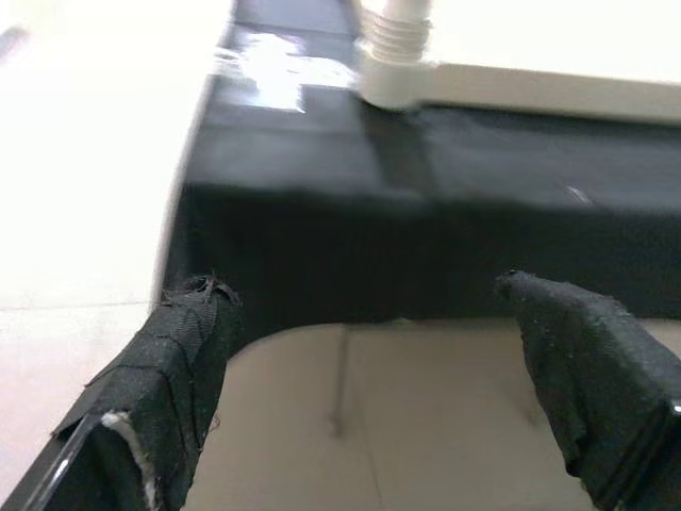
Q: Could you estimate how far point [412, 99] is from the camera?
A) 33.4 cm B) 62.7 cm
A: A
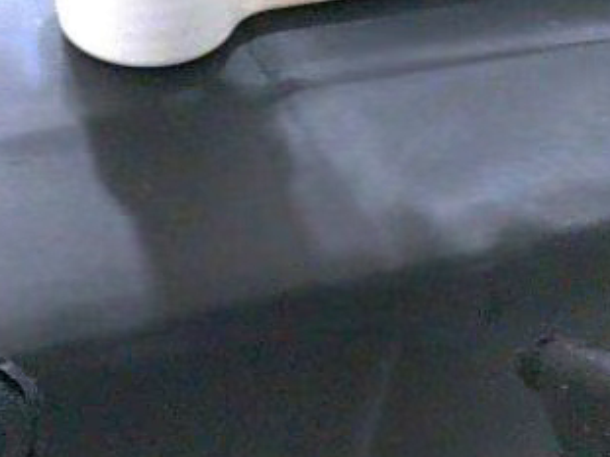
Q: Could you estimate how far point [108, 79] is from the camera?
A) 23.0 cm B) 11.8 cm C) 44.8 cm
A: A
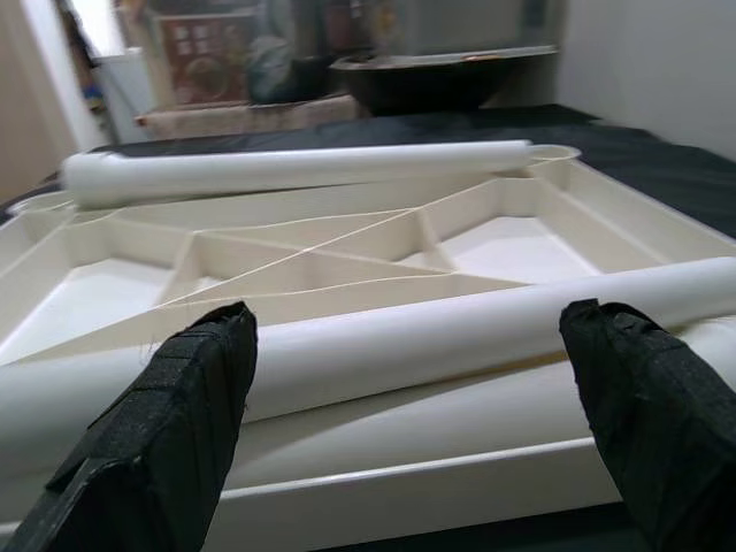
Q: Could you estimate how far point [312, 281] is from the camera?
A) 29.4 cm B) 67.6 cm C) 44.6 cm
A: A
